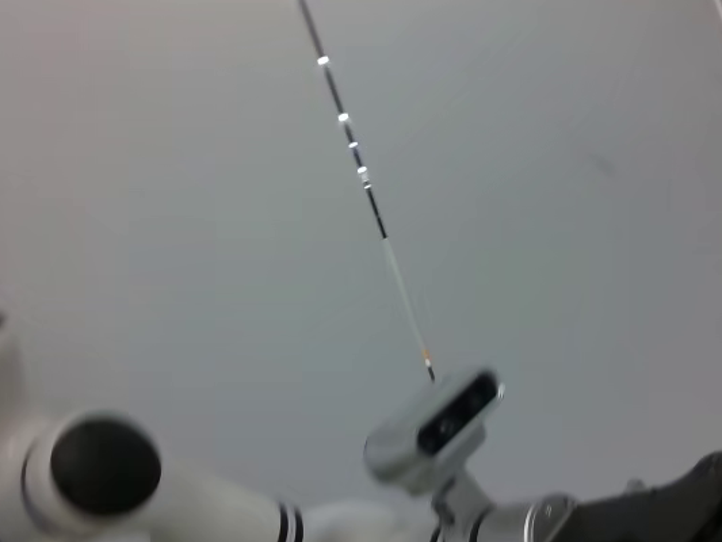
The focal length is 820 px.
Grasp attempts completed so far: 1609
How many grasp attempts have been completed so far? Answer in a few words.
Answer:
1609 grasp attempts
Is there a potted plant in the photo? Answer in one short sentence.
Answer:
No, there is no potted plant in the photo.
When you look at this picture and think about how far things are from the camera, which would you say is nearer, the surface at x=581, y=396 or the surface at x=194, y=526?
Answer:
It looks like the surface at x=194, y=526 is nearer.
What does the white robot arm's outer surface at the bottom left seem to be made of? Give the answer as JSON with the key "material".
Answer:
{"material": "painted metal or plastic"}
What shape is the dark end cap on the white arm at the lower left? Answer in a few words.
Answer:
Round, like a disc
